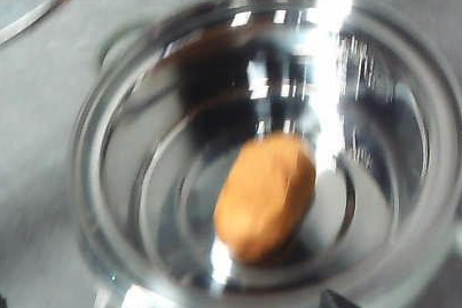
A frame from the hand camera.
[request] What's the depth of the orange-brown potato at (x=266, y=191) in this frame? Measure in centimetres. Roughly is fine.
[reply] Looks like 33 centimetres.
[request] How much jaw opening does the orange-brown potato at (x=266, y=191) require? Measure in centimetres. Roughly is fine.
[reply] Best guess: 6 centimetres.
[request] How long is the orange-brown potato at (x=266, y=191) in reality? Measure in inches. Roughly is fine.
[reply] My estimate is 4 inches.
